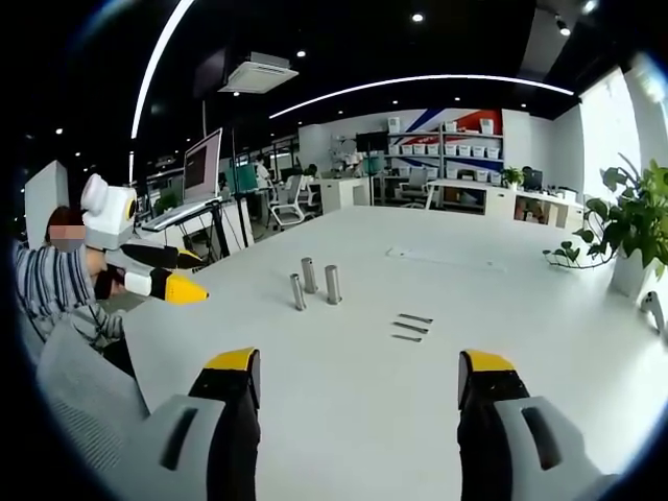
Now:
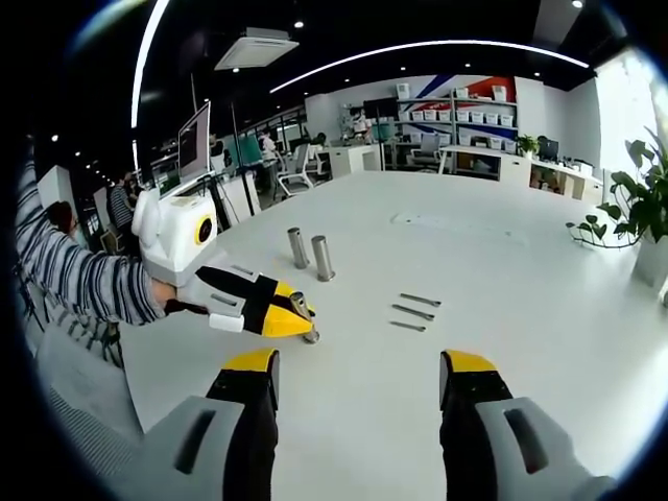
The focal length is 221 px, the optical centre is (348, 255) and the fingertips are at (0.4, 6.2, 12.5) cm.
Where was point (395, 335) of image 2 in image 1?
[397, 347]
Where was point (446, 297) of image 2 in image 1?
[437, 317]
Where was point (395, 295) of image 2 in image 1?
[395, 315]
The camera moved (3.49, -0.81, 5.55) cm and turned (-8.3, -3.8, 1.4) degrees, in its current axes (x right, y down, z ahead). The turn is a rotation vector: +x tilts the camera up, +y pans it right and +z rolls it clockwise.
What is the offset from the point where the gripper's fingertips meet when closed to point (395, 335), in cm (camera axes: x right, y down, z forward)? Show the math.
In image 1: (397, 347)
Lens distortion: too large to triangulate
Depth ~ 21.9 cm
Right of the camera ~ 5.0 cm
Down from the camera ~ 8.5 cm
Offset = (right, down, depth) - fingertips = (5.0, 8.5, 21.9) - (0.4, 6.2, 12.5) = (4.6, 2.3, 9.4) cm
Is that point where the fingertips would close? no
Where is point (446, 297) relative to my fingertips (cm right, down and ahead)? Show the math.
In image 1: (437, 317)
Lens distortion: too large to triangulate
Depth ~ 25.5 cm
Right of the camera ~ 12.3 cm
Down from the camera ~ 5.4 cm
Offset = (right, down, depth) - fingertips = (12.3, 5.4, 25.5) - (0.4, 6.2, 12.5) = (11.9, -0.8, 13.0) cm
Is that point where the fingertips would close? no
